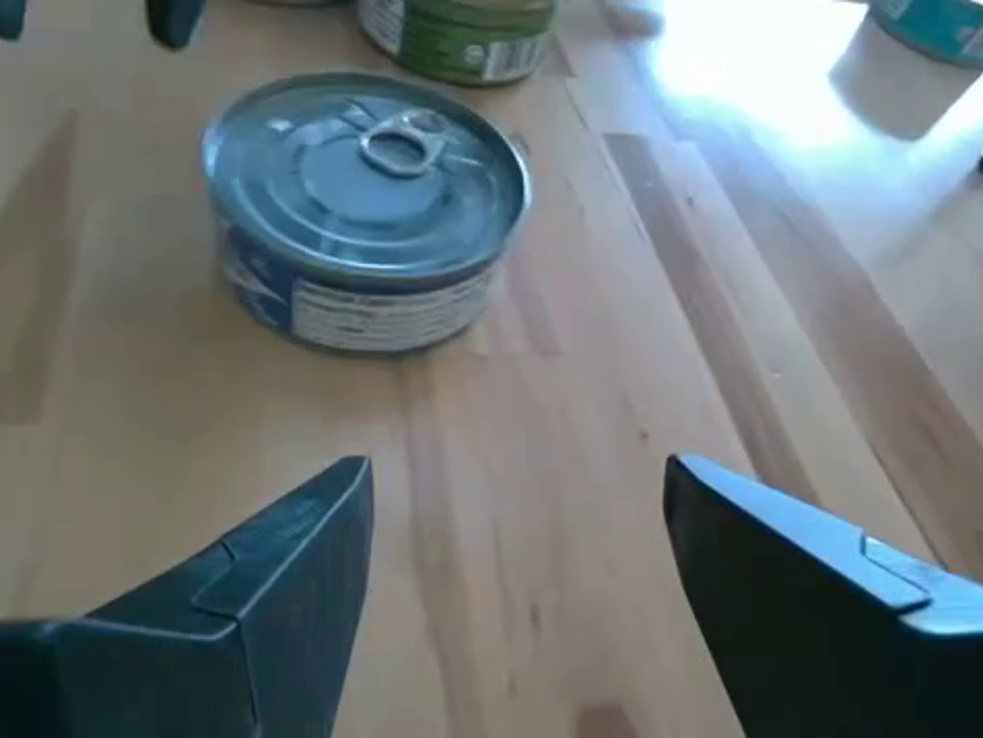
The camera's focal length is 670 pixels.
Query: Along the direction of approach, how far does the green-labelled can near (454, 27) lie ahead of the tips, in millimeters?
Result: 187 millimeters along the approach axis.
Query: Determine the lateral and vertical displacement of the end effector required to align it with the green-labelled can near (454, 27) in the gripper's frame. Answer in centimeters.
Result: Move the gripper 1.6 centimeters to the left and 8.9 centimeters up.
